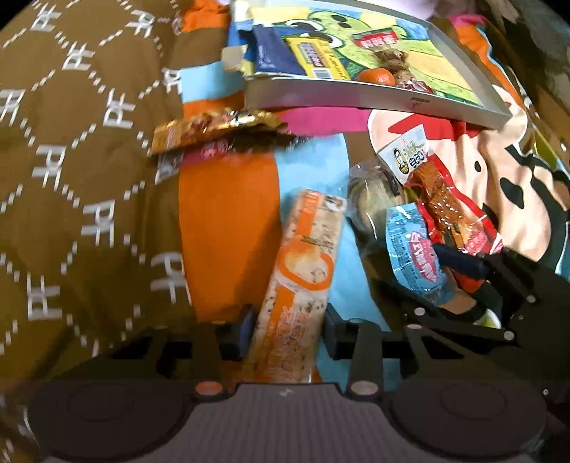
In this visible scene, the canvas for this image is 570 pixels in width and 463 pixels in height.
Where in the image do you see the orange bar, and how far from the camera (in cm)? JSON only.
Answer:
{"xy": [303, 270], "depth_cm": 14.1}

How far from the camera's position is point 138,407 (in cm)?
4.5

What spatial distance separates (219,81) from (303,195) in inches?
6.21

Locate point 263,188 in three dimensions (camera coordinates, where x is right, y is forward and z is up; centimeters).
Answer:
(-1.5, 18.5, 3.0)

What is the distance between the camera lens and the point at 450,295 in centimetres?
18.3

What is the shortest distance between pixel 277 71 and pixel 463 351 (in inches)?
8.75

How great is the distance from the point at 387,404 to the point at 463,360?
0.032 meters

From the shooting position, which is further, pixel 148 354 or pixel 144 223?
pixel 144 223

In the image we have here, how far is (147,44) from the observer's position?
17.4 cm

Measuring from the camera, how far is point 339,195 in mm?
200

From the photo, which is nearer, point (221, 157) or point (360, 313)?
point (360, 313)

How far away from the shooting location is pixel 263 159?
0.191 metres

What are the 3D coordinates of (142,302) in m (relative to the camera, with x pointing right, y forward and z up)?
(-0.081, 0.131, -0.039)

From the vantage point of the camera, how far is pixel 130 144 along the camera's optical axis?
0.179 m

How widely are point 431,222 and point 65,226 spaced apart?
0.299m

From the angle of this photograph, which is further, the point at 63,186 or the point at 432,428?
the point at 63,186

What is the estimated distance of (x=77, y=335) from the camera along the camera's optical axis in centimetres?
11.5

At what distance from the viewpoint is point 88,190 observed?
15.1 centimetres
